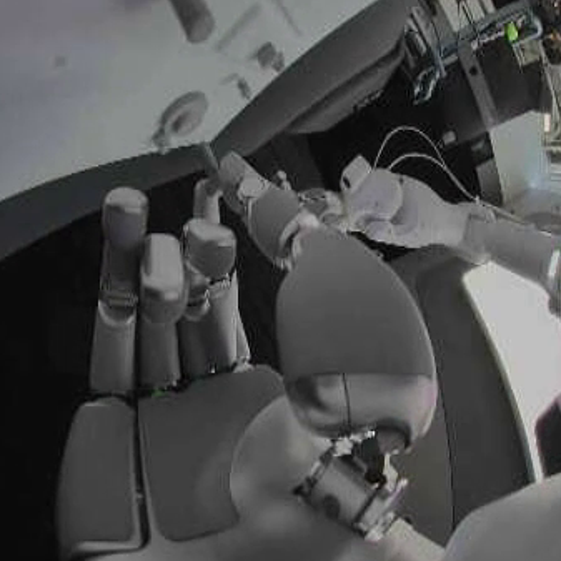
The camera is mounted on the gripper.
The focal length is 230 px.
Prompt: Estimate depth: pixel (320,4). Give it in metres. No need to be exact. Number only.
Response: 0.16

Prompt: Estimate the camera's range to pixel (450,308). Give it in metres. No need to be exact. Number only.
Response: 2.21

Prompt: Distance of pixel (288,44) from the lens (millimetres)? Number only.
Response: 213

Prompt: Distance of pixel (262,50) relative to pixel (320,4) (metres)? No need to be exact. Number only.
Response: 0.08

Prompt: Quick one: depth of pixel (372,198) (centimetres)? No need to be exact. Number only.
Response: 35

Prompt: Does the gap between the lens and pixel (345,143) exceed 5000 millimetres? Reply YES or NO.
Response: NO.

